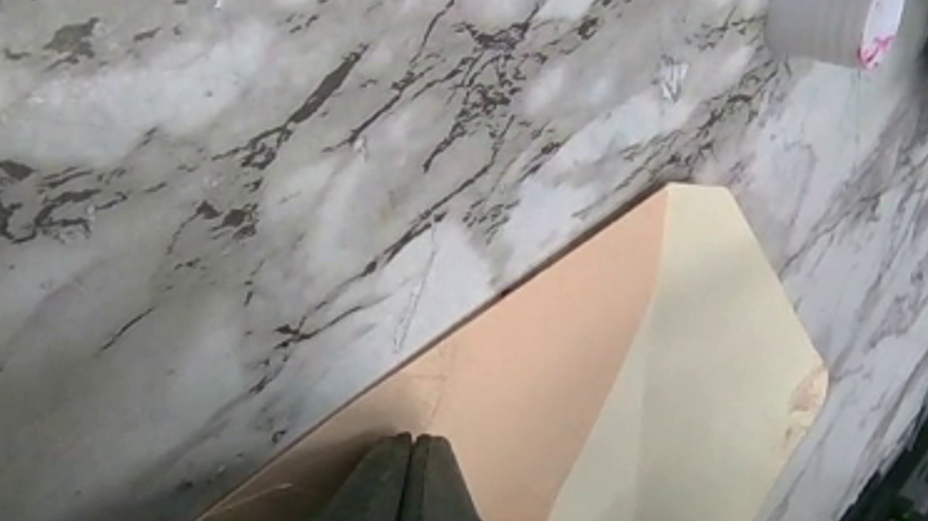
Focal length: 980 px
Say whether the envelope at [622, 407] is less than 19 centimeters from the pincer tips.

Yes.

